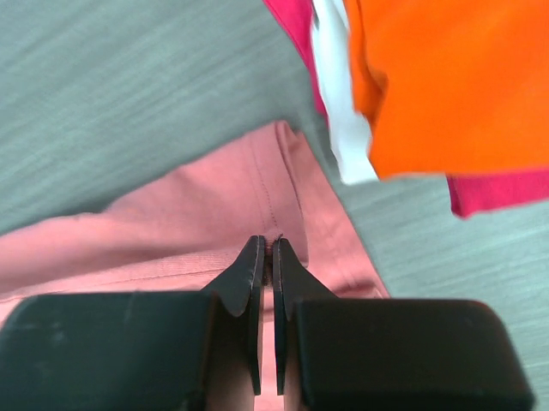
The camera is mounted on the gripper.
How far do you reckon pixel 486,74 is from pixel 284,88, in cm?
roughly 12.6 cm

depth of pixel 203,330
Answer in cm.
Somewhere near 4.2 cm.

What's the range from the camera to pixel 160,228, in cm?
22.6 cm or so.

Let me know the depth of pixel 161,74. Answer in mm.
212 mm from the camera.

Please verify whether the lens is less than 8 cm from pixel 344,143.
No

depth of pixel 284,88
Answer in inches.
Estimated at 7.8 in.

